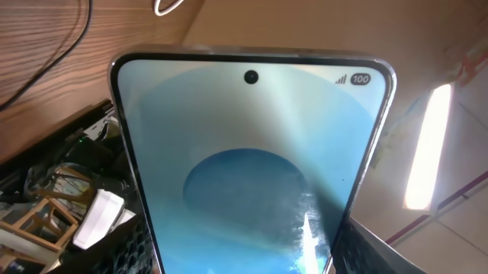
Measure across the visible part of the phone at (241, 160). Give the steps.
Physical size: about 7.2 cm
Edge pixels: (130, 160), (368, 160)
Size in the image = 368 - 130 = 238 px
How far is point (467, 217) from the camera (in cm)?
227.5
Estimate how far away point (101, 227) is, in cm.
48.1
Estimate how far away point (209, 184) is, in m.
0.079
